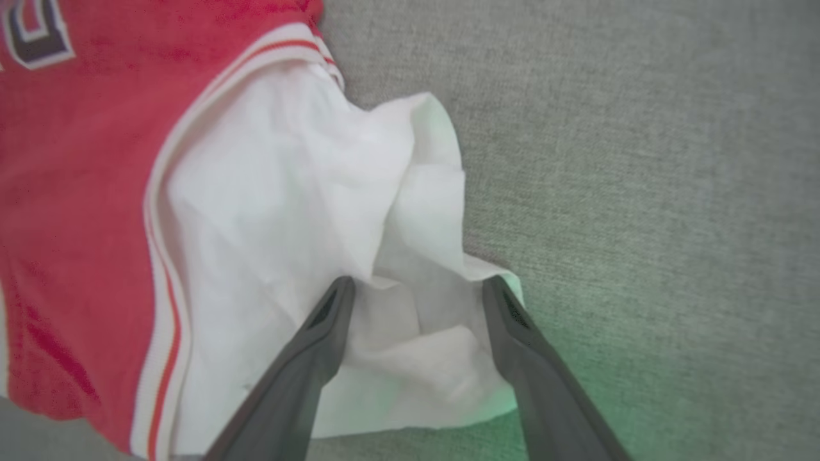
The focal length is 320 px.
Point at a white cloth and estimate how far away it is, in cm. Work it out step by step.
Location: (314, 189)
Endpoints: (178, 259), (461, 249)
Size in the image = √((461 − 178)² + (259 − 249)²) = 283 px
Real size ≈ 9.6 cm
Distance = focal length × real size ÷ size in the image = 320 × 9.6 ÷ 283 = 10.9 cm
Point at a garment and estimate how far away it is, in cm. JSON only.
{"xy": [209, 189], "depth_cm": 10.5}
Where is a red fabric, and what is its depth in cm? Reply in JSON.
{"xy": [92, 107], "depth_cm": 11.9}
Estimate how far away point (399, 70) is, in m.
0.114
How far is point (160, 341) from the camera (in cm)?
10.6
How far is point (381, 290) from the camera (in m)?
0.101
